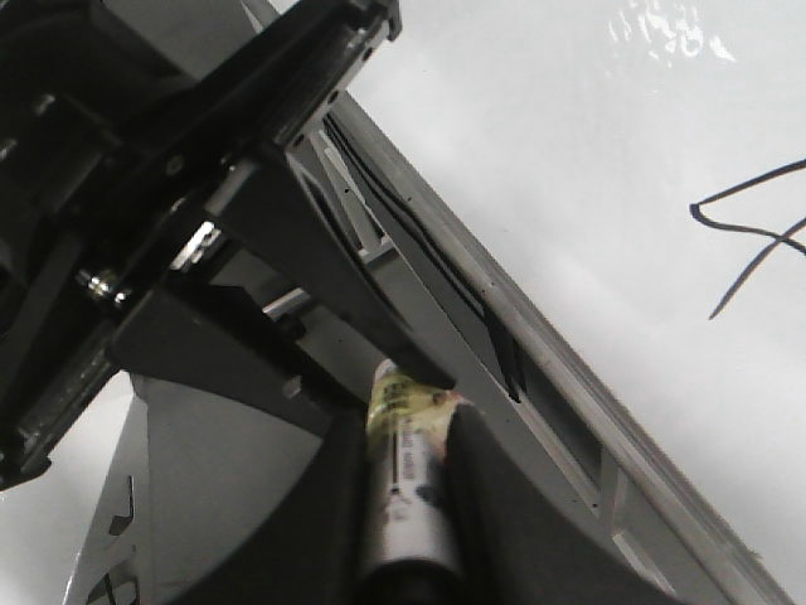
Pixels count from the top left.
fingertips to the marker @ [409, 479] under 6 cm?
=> Yes
